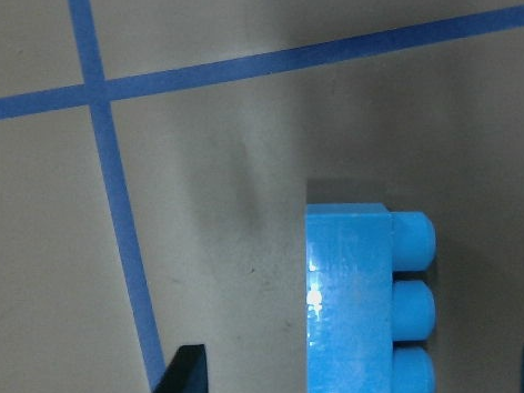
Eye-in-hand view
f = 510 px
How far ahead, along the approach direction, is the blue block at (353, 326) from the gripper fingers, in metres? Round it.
approximately 0.04 metres
